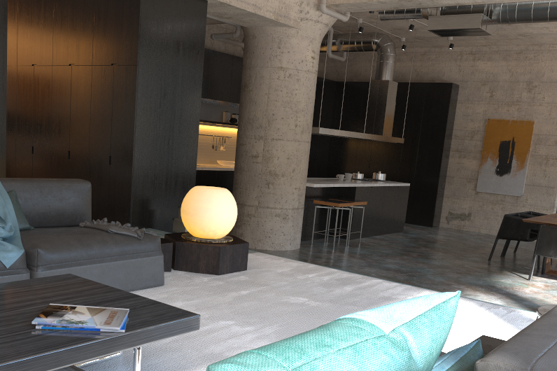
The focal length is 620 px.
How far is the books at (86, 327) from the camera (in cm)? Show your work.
Edges: (36, 328), (127, 320)
True size: about 35.4 cm
Size in the image = sqrt((127 - 36)^2 + (328 - 320)^2) = 91 px
Distance = focal length * true size / size in the image = 620 * 35.4 / 91 = 241.2 cm
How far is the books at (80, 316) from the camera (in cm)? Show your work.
Edges: (35, 317), (126, 322)
True size: about 35.4 cm
Size in the image = sqrt((126 - 35)^2 + (322 - 317)^2) = 91 px
Distance = focal length * true size / size in the image = 620 * 35.4 / 91 = 241.2 cm
